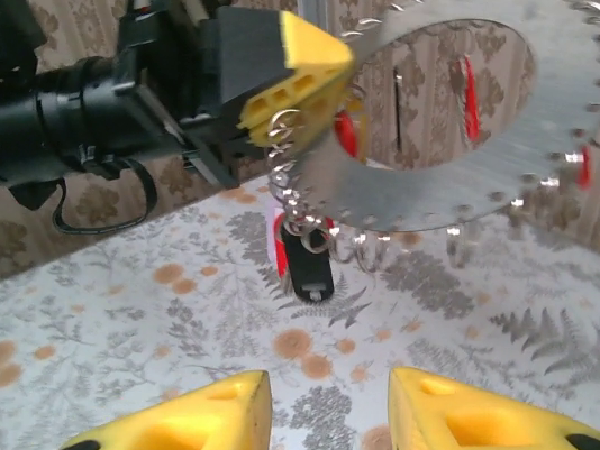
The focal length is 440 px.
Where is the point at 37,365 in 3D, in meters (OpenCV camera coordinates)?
(-0.281, 0.151, 0.483)

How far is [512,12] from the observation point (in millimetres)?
180

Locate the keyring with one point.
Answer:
(445, 189)

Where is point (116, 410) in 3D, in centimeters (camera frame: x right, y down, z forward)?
(-17.5, 17.7, 42.7)

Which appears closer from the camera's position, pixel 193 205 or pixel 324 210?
pixel 324 210

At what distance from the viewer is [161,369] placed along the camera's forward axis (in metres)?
0.46

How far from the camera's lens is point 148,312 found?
53.6cm

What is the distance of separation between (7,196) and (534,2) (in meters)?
0.71

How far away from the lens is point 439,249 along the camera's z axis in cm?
58.6

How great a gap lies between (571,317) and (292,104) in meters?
0.42

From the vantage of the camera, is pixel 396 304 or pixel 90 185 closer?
pixel 396 304

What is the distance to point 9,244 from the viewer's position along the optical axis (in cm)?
67.7

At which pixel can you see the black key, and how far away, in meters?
[312,273], 0.230 meters

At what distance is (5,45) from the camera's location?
0.20 m

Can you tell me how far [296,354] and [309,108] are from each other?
31.3 cm

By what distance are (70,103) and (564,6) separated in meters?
0.22

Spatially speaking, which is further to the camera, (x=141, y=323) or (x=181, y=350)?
(x=141, y=323)

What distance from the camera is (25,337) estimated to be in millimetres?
519

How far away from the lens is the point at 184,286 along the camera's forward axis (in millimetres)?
570
